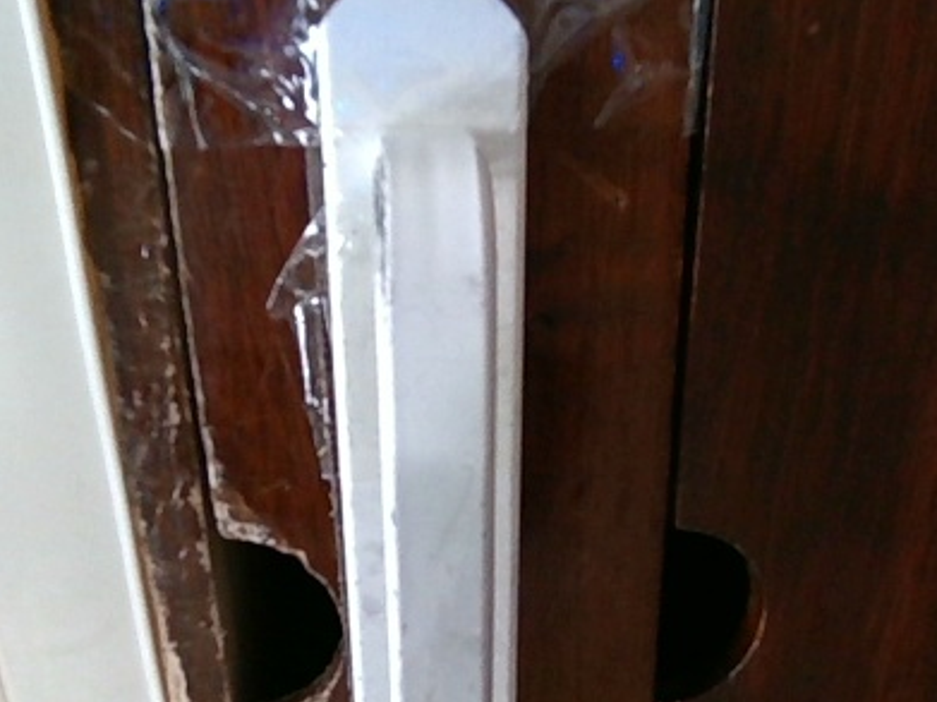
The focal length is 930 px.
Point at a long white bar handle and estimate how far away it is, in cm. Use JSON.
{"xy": [418, 46], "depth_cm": 12.8}
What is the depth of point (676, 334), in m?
0.157
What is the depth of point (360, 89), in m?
0.129
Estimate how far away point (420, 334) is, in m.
0.118
